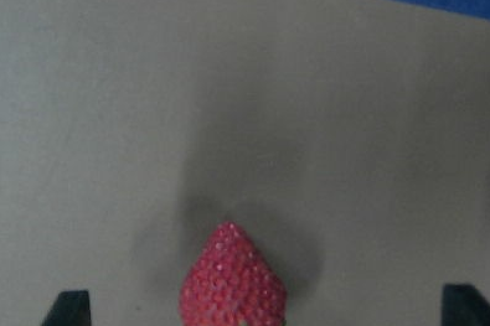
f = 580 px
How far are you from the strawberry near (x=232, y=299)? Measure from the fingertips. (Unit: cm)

0.9 centimetres.

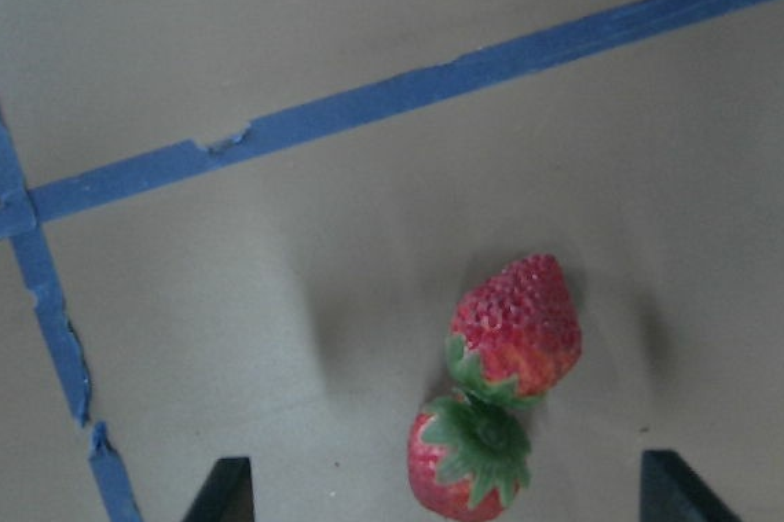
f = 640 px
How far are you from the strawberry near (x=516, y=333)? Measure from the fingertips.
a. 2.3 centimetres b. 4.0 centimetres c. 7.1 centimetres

b.

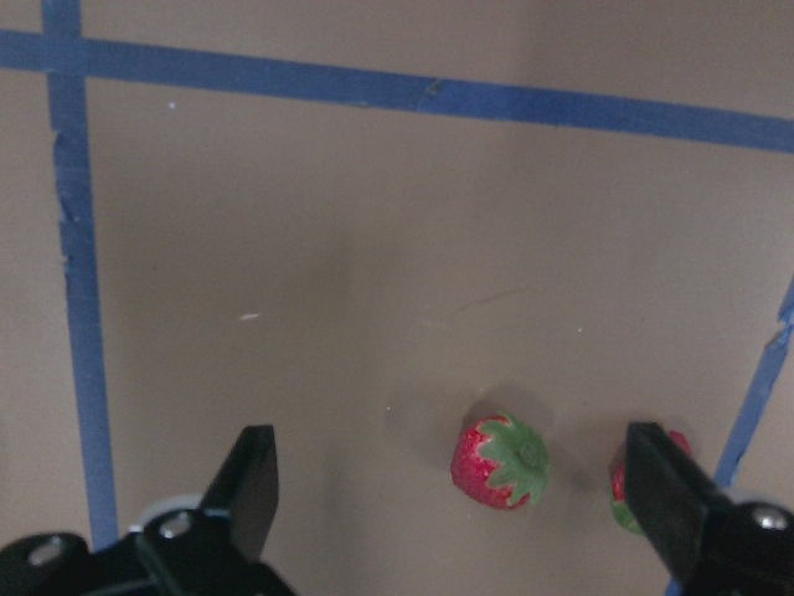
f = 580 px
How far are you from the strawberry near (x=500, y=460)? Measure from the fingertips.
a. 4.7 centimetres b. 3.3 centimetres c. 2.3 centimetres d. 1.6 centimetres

b.

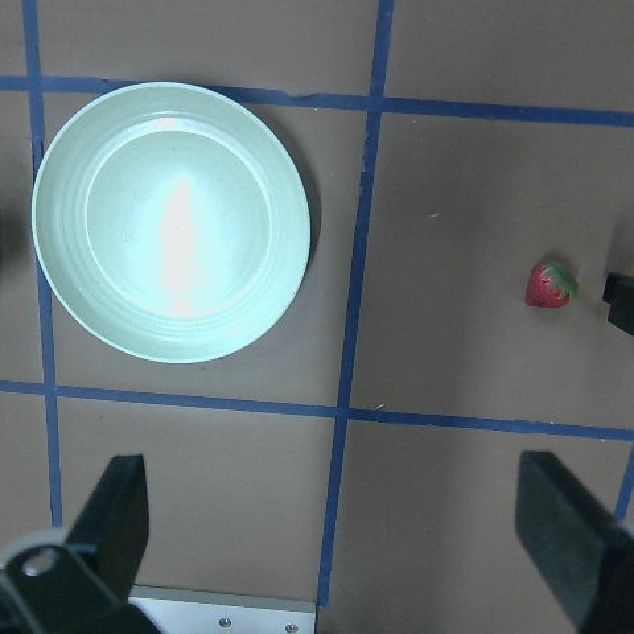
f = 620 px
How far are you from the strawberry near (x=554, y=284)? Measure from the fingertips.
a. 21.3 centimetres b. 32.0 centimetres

b.

